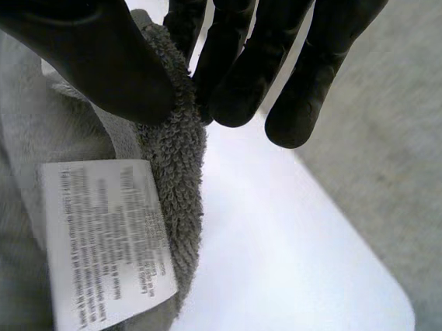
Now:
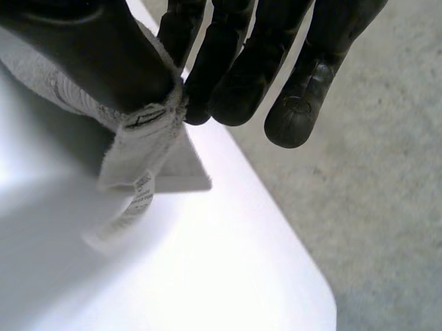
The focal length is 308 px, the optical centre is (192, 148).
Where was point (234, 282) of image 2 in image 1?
[300, 286]
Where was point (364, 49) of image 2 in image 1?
[420, 55]
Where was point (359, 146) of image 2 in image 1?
[424, 151]
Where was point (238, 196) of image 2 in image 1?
[300, 206]
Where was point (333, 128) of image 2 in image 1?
[394, 135]
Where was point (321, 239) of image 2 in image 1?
[392, 245]
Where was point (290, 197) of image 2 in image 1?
[355, 204]
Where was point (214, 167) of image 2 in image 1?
[276, 180]
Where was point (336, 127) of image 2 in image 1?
[397, 134]
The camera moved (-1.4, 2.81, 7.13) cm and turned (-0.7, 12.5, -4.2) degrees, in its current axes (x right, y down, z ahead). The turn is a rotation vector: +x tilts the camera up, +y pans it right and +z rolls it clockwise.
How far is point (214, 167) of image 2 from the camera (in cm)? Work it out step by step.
Match in image 1: (276, 180)
Lens distortion: small
Corrected for the turn = (276, 180) rotated by (0.7, -12.5, 4.2) degrees = (205, 179)
Shift in y = 179 - 167 = 12 px
Pixels from centre = 179 - 148 = 31 px
Depth = (focal length * move down - pixels from centre * move ahead) / shift = (308 * 2.81 - 31 * 7.13) / 12 = (865.48 - 221.03) / 12 = 644.45 / 12 = 53.7 cm
